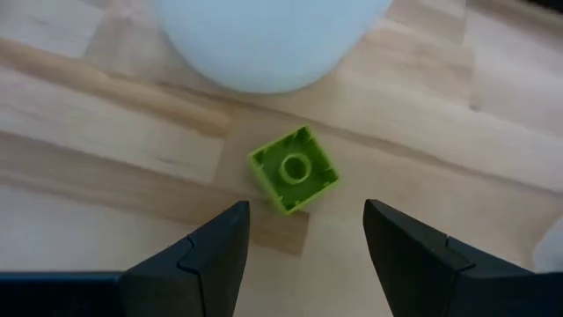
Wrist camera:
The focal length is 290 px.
Operator: If a loop walks image rows from top to bottom, which of the white plastic cup at pixel (262, 45) or the lime green block at pixel (294, 171) does it hit last?
Robot: The lime green block
Operator: Sorting the lime green block at pixel (294, 171) and the white plastic cup at pixel (262, 45) by pixel row counted from the top, smallest first, which ends up first in the list: the white plastic cup at pixel (262, 45) or the lime green block at pixel (294, 171)?
Robot: The white plastic cup
